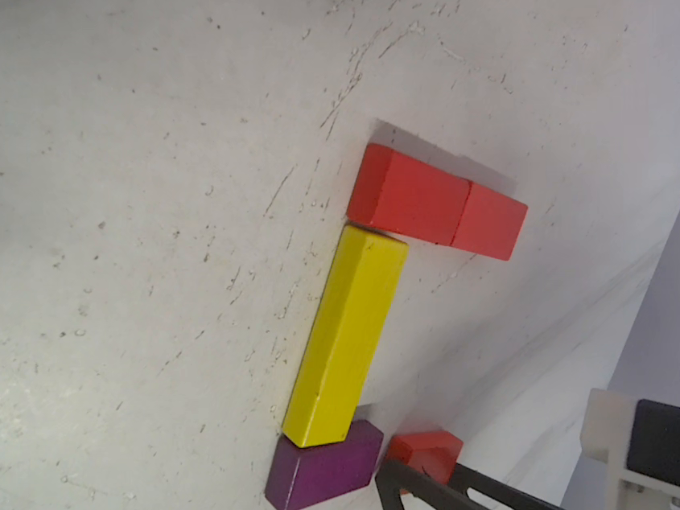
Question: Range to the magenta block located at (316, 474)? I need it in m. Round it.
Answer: approximately 0.24 m

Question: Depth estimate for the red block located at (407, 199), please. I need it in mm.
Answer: approximately 220 mm

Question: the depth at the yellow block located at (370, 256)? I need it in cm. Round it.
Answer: approximately 22 cm

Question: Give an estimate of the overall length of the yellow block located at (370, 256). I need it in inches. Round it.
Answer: approximately 4 in

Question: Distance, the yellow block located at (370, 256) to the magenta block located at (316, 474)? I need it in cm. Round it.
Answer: approximately 10 cm

